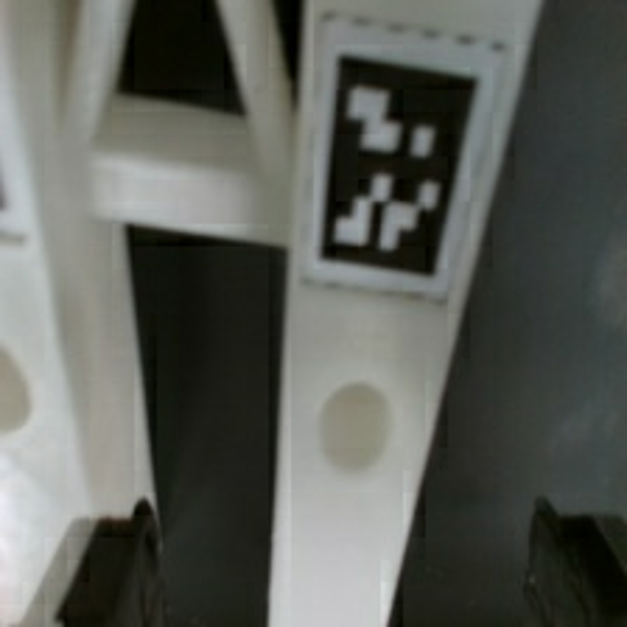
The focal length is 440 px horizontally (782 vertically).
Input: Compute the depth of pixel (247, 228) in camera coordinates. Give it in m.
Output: 0.08 meters.
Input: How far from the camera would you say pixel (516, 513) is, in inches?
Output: 6 inches.
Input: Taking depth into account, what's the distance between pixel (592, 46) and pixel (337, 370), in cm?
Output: 7 centimeters.
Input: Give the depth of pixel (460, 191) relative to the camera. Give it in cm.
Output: 7 centimeters.
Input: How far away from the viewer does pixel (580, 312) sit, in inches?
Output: 5 inches.
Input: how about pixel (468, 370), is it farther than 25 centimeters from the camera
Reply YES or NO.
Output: NO.
